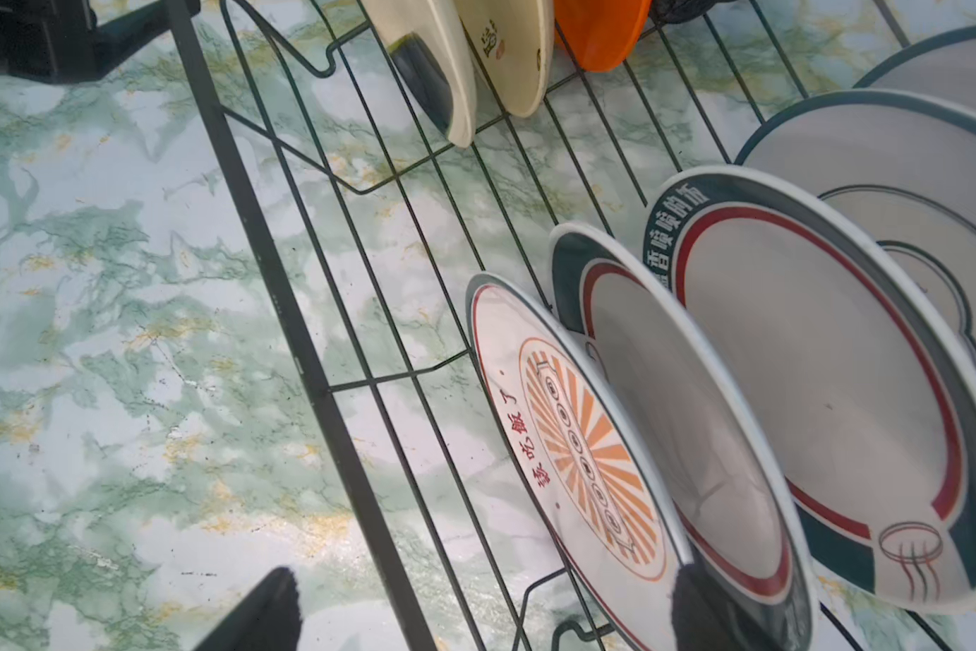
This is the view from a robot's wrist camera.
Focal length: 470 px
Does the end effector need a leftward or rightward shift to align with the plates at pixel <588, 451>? That's right.
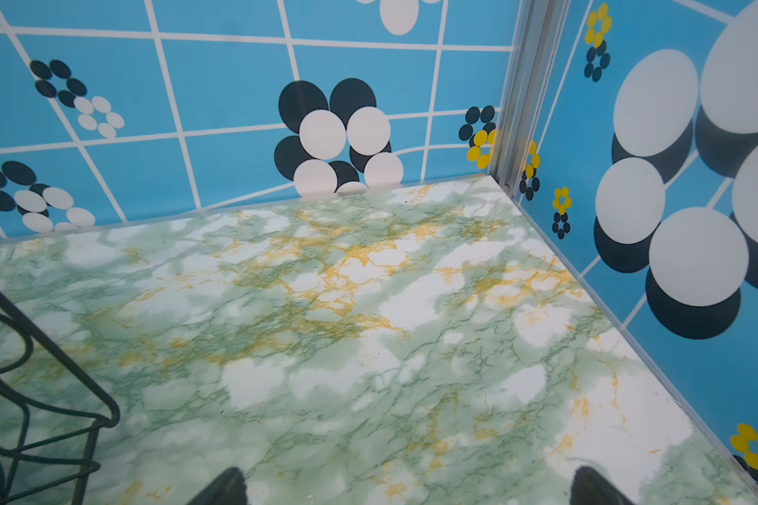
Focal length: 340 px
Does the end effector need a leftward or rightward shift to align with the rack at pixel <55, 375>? That's left.
